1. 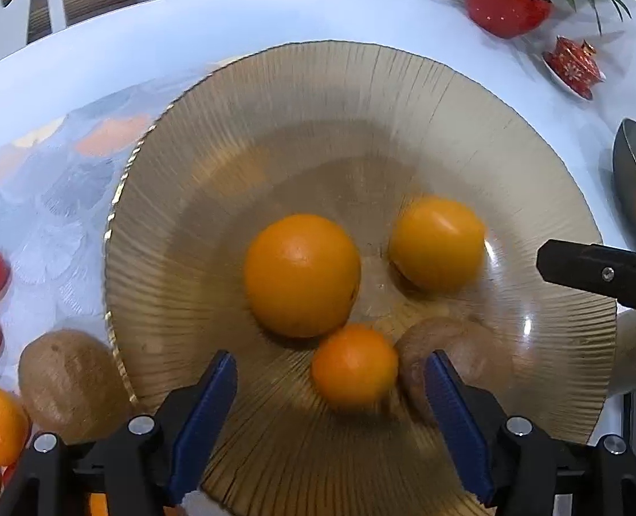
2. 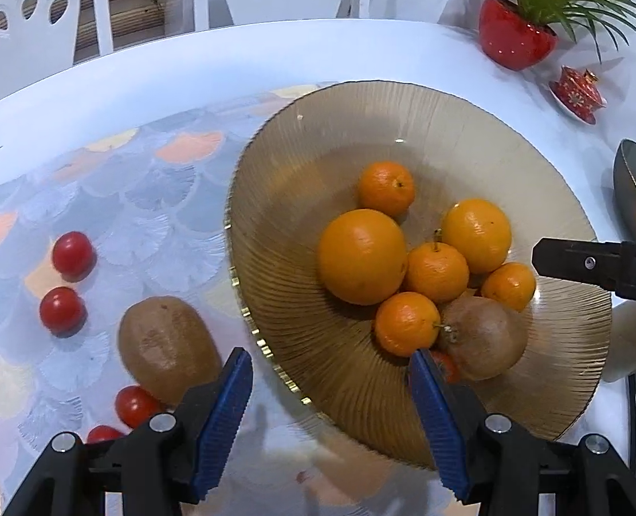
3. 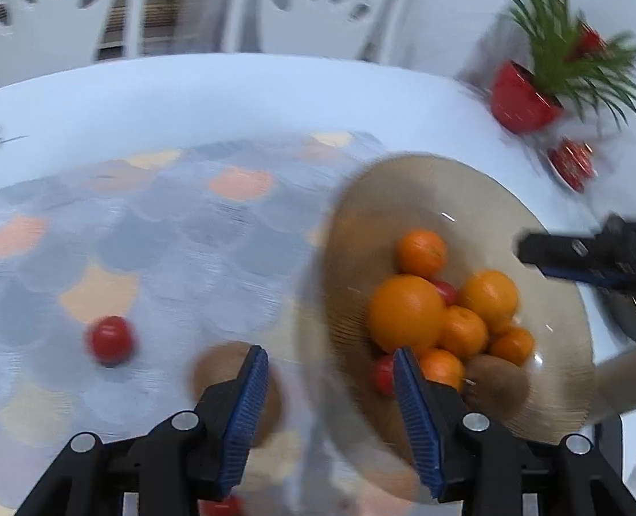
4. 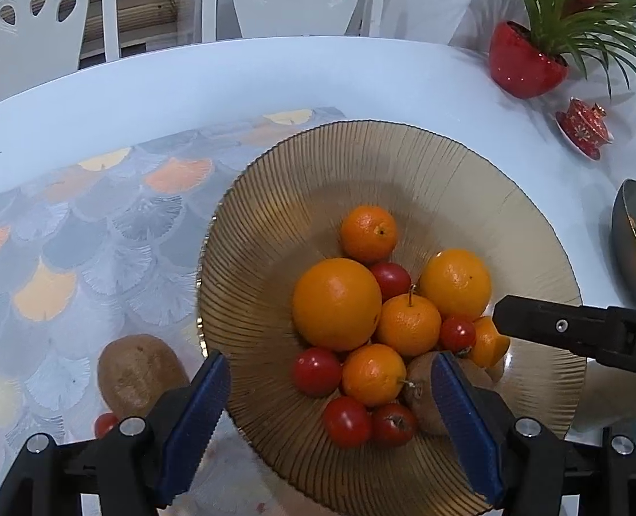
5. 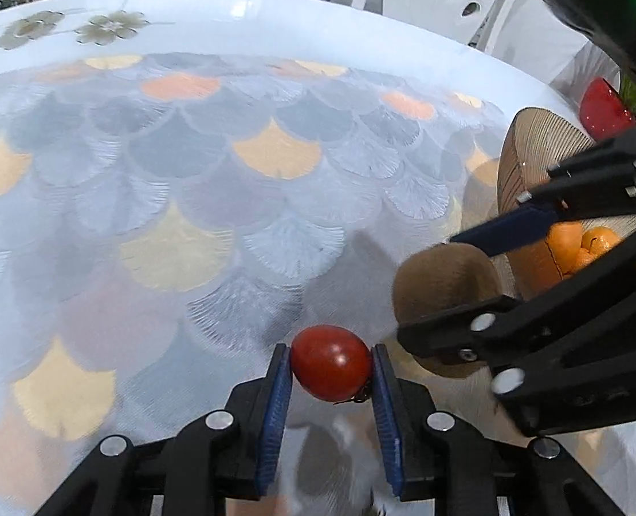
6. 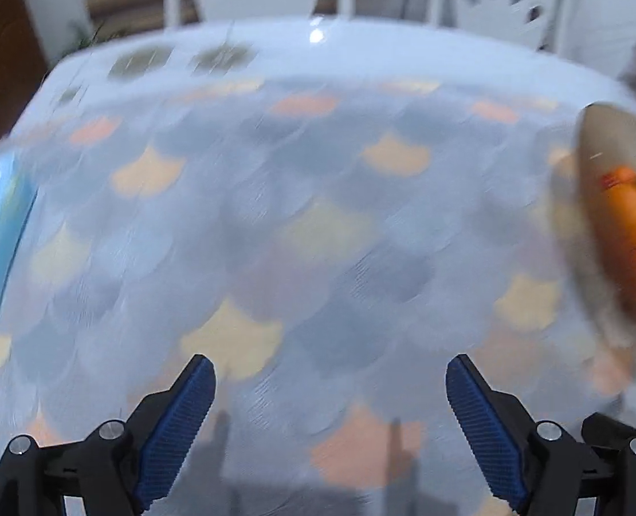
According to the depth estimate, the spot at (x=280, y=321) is 194 millimetres from the camera.
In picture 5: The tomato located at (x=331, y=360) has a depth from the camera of 111 millimetres.
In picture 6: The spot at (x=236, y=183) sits 240 millimetres from the camera.
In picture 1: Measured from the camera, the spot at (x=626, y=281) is 91 millimetres away.
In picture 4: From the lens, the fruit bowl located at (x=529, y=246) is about 252 millimetres away.
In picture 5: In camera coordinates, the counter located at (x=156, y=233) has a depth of 168 millimetres.
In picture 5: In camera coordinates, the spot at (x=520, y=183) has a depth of 180 millimetres.
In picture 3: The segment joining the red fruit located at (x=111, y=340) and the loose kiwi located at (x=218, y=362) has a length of 69 millimetres.
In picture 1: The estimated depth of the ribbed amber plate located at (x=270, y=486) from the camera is 115 millimetres.
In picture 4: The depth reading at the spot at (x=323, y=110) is 366 millimetres.
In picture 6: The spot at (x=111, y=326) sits 184 millimetres from the camera.
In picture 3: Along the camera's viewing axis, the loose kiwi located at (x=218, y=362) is 172 millimetres out.
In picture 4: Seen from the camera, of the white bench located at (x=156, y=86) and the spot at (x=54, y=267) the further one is the white bench located at (x=156, y=86).
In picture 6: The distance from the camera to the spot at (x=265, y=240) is 219 millimetres.
